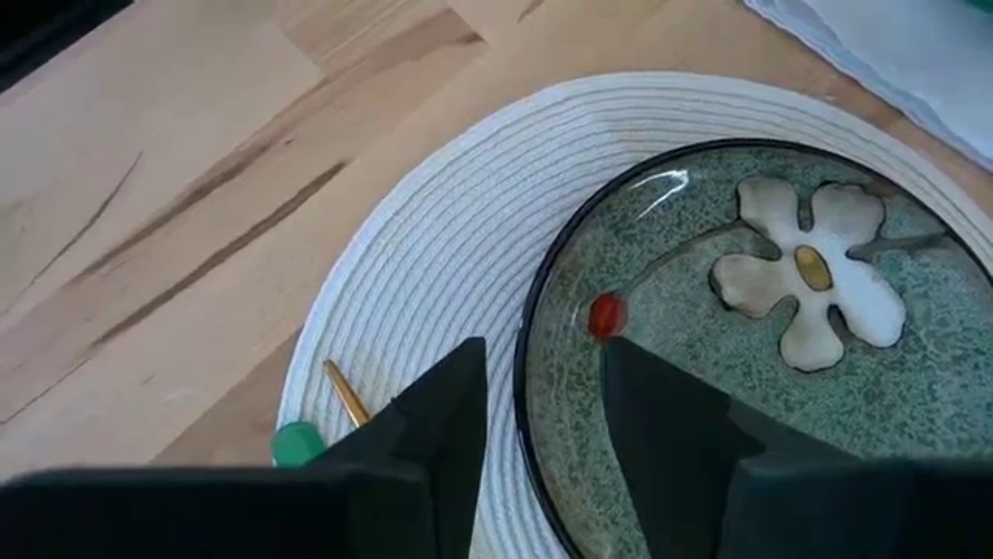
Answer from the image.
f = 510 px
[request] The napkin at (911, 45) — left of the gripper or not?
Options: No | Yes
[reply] No
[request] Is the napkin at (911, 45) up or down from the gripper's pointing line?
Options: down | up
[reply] up
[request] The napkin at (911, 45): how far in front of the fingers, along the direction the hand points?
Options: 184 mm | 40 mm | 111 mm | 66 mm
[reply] 184 mm
